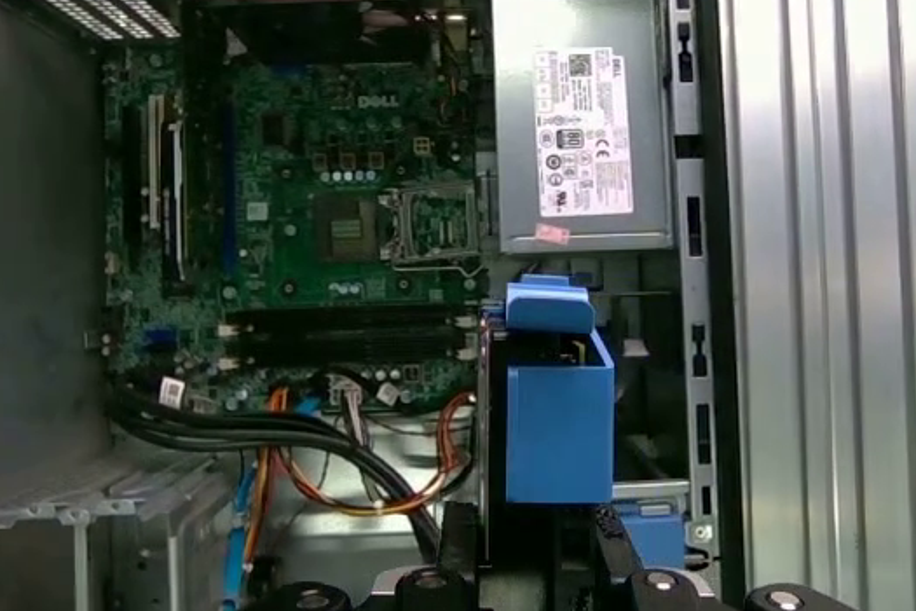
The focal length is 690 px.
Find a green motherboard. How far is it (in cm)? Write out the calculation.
Position in the image: (292, 233)
Opposite edges: (107, 227), (479, 231)
Size in the image = √((479 - 107)² + (231 - 227)²) = 372 px
Actual size ≈ 24.2 cm
Distance = focal length × actual size / size in the image = 690 × 24.2 / 372 = 44.9 cm
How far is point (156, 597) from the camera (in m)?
0.45
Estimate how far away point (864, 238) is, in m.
0.48
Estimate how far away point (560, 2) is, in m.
0.32
